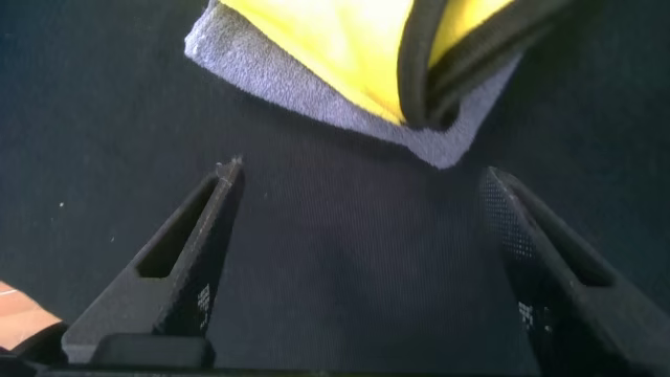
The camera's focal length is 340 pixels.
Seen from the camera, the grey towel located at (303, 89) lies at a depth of 17 centimetres.
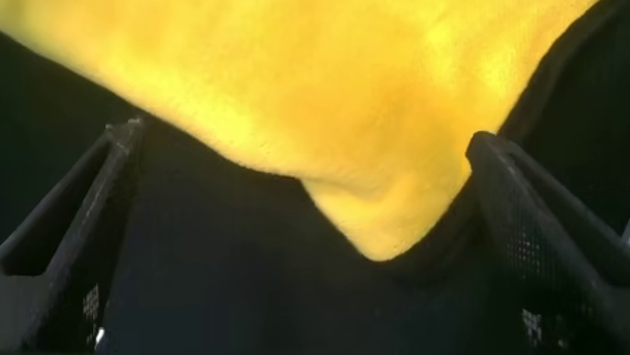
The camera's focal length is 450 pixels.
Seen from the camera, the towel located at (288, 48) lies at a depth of 20 centimetres.
